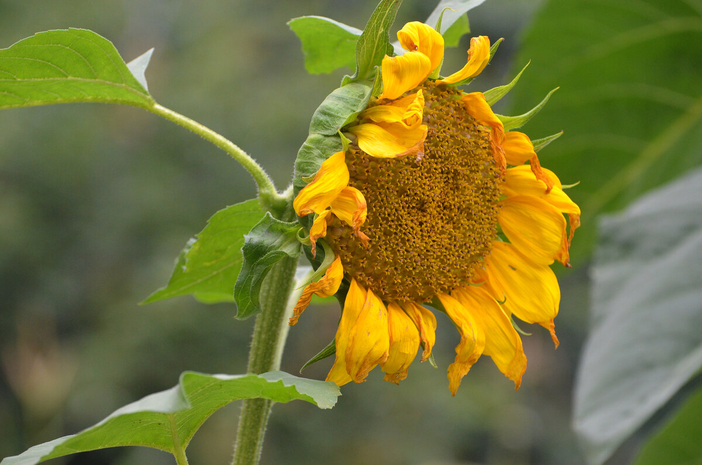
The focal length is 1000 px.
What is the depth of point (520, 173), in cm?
51.8
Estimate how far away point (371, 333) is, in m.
0.463
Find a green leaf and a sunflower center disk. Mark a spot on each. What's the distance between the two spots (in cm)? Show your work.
Green leaf: pixel (212, 258), depth: about 53.7 cm
Sunflower center disk: pixel (425, 208), depth: about 49.7 cm
Difference across the image: about 11.4 cm
Depth difference = 53.7 - 49.7 = 4.0 cm
Straight-line distance = sqrt(difference across the image^2 + depth difference^2) = sqrt(11.4^2 + 4.0^2) = 12.1 cm
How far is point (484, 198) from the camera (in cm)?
51.3
